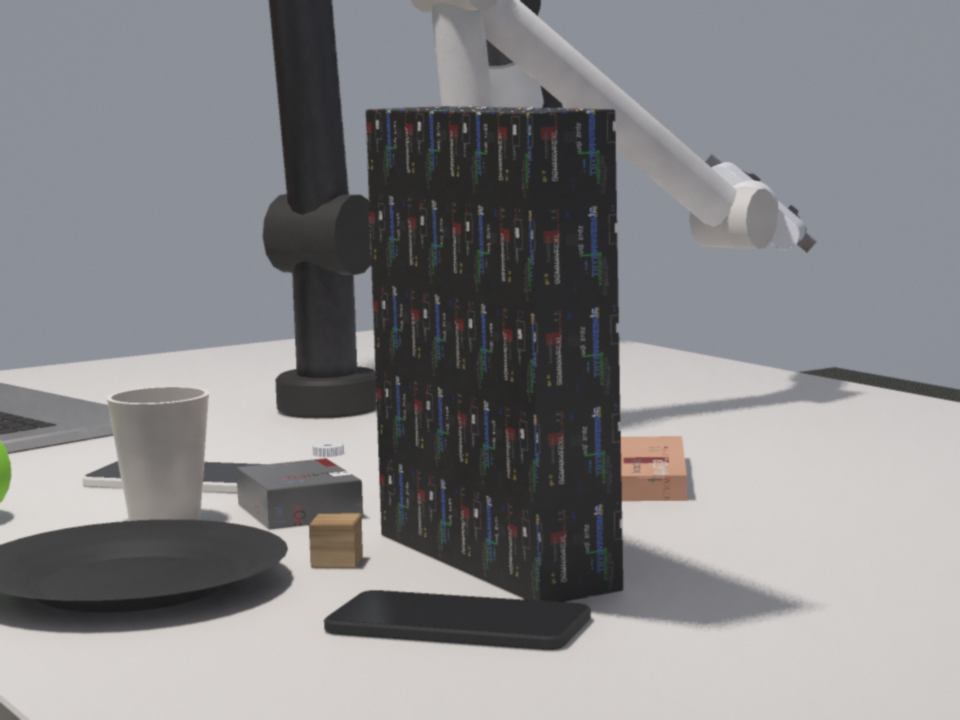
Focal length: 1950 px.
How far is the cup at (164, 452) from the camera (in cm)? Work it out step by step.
Real size ≈ 6.0 cm
Endpoints: (117, 454), (204, 452)
Size in the image = √((204 - 117)² + (454 - 452)²) = 87 px
Depth = focal length · real size / size in the image = 1950 · 6.0 / 87 = 134.5 cm
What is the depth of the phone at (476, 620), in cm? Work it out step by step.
Real size ≈ 14.6 cm
Endpoints: (334, 611), (581, 627)
Size in the image = √((581 - 334)² + (627 - 611)²) = 248 px
Depth = focal length · real size / size in the image = 1950 · 14.6 / 248 = 114.8 cm
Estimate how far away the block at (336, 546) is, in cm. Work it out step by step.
Real size ≈ 3.4 cm
Endpoints: (336, 514), (336, 567)
Size in the image = 567 - 514 = 53 px
Depth = focal length · real size / size in the image = 1950 · 3.4 / 53 = 125.1 cm
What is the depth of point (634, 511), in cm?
139.3
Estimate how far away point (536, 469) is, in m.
1.15
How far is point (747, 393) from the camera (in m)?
1.85
